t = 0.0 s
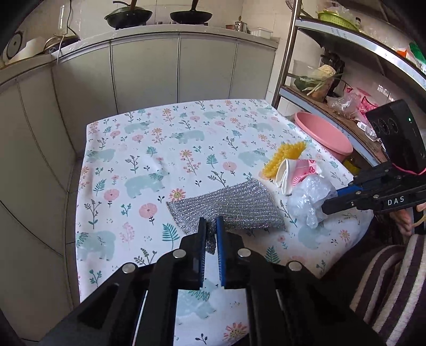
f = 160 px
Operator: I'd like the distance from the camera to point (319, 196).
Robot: 16.3 cm
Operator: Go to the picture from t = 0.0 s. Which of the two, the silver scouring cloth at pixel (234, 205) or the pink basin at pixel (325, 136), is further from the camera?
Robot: The pink basin
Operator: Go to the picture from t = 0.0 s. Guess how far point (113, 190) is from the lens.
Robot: 19.9 cm
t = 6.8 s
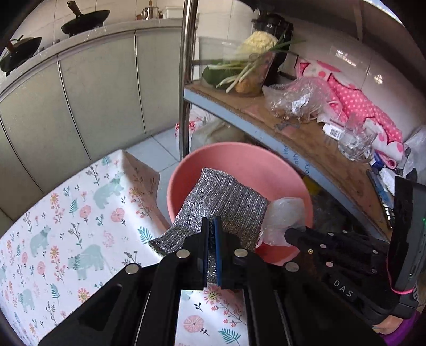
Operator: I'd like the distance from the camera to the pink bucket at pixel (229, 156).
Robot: 30.6 cm
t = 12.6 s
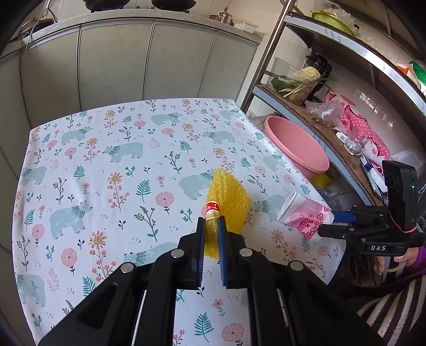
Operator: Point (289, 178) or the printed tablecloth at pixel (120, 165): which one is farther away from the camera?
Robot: Point (289, 178)
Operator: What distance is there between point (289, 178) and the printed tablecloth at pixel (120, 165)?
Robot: 29.3 cm
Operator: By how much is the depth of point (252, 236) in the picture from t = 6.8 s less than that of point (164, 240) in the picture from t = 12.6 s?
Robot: 2.3 cm
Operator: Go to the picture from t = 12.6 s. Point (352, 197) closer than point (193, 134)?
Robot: No
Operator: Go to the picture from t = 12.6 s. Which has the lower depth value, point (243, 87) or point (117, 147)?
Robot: Point (117, 147)
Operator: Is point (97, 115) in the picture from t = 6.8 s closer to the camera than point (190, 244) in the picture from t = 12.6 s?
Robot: No
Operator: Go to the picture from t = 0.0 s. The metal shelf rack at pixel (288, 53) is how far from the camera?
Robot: 53.1 cm
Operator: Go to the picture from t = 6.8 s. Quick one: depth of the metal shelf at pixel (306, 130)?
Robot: 31.4 cm
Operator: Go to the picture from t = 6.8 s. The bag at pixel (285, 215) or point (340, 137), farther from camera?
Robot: Point (340, 137)
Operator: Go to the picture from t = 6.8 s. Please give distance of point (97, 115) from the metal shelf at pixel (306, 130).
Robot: 91.7 cm
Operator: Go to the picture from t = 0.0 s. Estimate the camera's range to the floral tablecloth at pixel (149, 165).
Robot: 23.9 cm
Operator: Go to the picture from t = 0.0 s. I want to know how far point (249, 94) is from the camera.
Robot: 116.5 cm
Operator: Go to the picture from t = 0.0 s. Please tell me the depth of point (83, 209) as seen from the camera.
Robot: 16.4 cm
